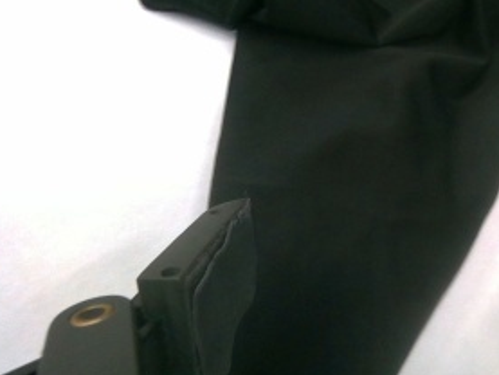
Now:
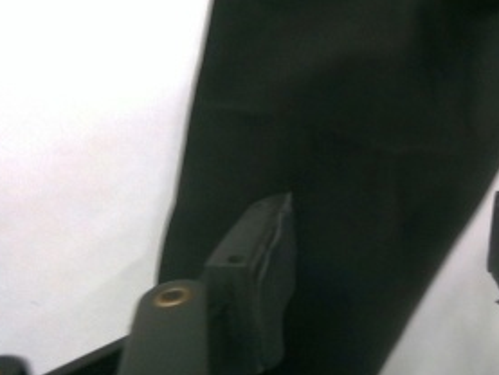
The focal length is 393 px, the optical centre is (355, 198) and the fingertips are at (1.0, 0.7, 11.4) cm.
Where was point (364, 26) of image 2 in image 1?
[364, 106]
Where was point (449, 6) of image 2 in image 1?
[435, 89]
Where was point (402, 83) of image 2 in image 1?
[395, 158]
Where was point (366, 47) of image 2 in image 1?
[365, 126]
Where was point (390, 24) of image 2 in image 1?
[385, 105]
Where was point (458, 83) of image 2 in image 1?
[442, 158]
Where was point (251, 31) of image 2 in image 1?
[266, 108]
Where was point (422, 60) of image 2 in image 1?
[412, 137]
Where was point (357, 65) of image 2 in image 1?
[357, 142]
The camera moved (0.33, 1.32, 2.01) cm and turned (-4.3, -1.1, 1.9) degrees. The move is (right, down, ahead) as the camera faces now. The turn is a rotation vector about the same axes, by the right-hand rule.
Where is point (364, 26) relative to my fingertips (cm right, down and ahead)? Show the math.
In image 1: (364, 106)
Lens distortion: small
Without the rotation = (364, 106) rotated by (4.3, 1.1, -1.9) degrees = (368, 74)
Disparity in y = 74 - 26 = 48 px
Pixels from centre = 74 - 198 = -124 px
Depth = (focal length * move down - pixels from centre * move ahead) / disparity = (393 * 1.32 - (-124) * 2.01) / 48 = (518.76 - (-249.24)) / 48 = 768 / 48 = 16.0 cm
Right of the camera = (x - centre x) * depth / focal length = (364 - 355) * 16.0 / 393 = 0.4 cm
Down from the camera = (y - centre y) * depth / focal length = (26 - 198) * 16.0 / 393 = -7.0 cm
Offset = (right, down, depth) - fingertips = (0.4, -7.0, 16.0) - (1.0, 0.7, 11.4) = (-0.6, -7.7, 4.6) cm
Between the fingers? no
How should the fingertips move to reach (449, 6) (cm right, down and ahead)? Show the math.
In image 1: (435, 89)
Lens distortion: small
Without the rotation = (435, 89) rotated by (4.3, 1.1, -1.9) degrees = (441, 53)
Disparity in y = 53 - 6 = 47 px
Pixels from centre = 53 - 198 = -145 px
Depth = (focal length * move down - pixels from centre * move ahead) / disparity = (393 * 1.32 - (-145) * 2.01) / 47 = (518.76 - (-291.45)) / 47 = 810.21 / 47 = 17.2 cm
Right of the camera = (x - centre x) * depth / focal length = (449 - 355) * 17.2 / 393 = 4.1 cm
Down from the camera = (y - centre y) * depth / focal length = (6 - 198) * 17.2 / 393 = -8.4 cm
Offset = (right, down, depth) - fingertips = (4.1, -8.4, 17.2) - (1.0, 0.7, 11.4) = (3.1, -9.1, 5.8) cm
Between the fingers? no
